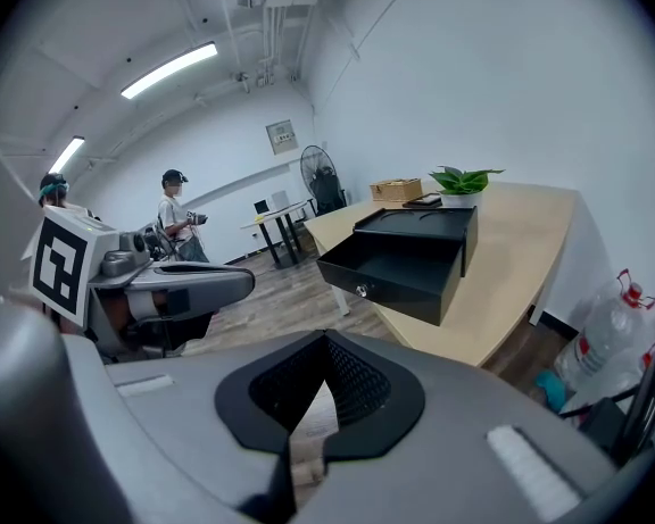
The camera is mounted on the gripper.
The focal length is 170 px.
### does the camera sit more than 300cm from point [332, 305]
no

